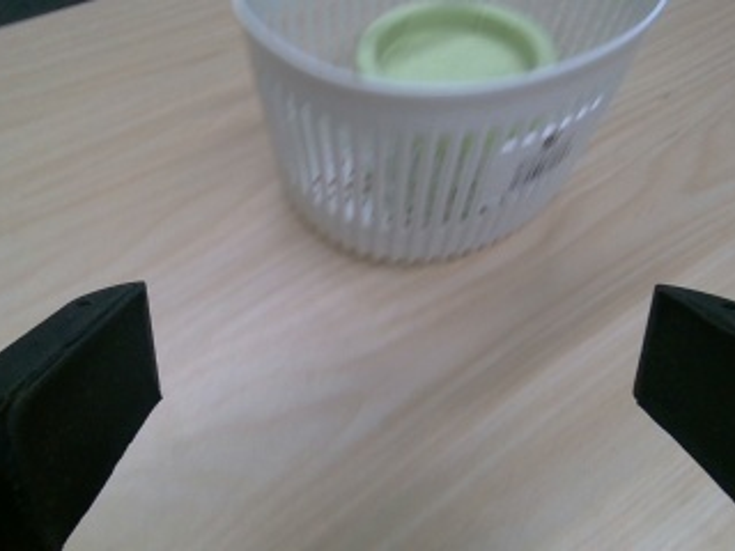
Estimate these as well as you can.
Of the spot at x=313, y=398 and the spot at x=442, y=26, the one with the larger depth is the spot at x=442, y=26.
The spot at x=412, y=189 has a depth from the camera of 0.187 m.
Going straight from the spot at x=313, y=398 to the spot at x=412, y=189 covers 0.090 m.
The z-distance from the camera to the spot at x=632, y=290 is 0.228 m.
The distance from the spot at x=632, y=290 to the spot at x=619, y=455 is 0.077 m.
